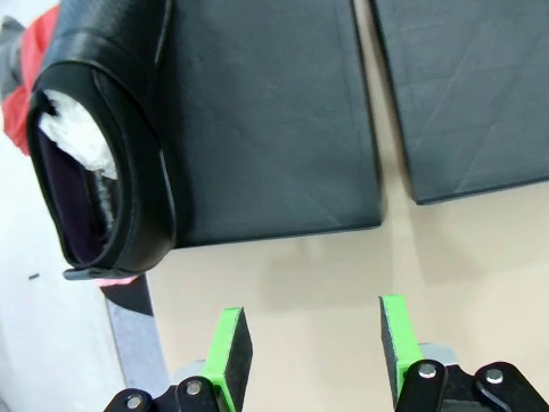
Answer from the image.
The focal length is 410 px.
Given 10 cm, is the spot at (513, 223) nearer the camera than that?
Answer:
Nope
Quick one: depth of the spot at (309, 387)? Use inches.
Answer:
Roughly 13.0 in
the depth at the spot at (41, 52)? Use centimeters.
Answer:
Roughly 57.0 cm
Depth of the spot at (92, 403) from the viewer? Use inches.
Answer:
Roughly 60.1 in
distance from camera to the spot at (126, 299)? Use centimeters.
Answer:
Roughly 95.5 cm
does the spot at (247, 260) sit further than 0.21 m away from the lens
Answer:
Yep
